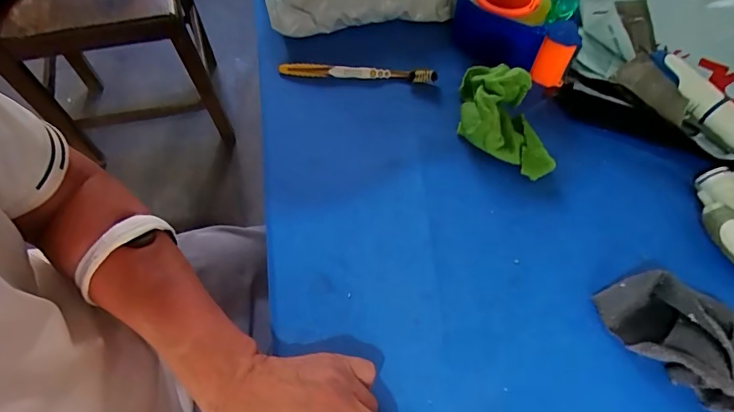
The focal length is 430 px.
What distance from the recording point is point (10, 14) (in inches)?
35.17

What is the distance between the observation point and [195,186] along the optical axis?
121.9cm

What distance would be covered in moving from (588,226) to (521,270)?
0.087 meters

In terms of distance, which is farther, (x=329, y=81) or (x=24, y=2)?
(x=24, y=2)

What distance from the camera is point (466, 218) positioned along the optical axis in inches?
16.53

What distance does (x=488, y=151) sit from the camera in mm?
445

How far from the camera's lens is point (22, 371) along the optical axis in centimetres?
28.0

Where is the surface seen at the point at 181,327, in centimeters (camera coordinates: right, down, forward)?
(-13.9, 9.1, 32.0)

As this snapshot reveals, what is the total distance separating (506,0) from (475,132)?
7.82 inches

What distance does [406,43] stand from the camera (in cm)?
56.7

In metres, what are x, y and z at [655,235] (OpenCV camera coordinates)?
(0.273, 0.028, 0.403)

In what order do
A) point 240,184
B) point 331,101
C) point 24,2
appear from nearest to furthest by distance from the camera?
point 331,101 < point 24,2 < point 240,184

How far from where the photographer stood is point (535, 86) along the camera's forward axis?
492mm

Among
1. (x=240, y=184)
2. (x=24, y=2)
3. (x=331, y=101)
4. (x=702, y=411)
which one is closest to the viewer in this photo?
(x=702, y=411)

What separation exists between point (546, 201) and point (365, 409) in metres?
0.264

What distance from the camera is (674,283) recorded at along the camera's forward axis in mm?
351

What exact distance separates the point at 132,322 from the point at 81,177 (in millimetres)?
125

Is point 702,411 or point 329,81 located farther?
point 329,81

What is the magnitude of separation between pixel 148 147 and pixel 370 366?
1.113 meters

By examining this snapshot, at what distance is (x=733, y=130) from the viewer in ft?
1.493

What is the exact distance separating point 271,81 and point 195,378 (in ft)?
1.102

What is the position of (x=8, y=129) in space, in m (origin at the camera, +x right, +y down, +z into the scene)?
(-0.244, -0.052, 0.291)

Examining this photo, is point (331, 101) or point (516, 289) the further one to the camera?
point (331, 101)
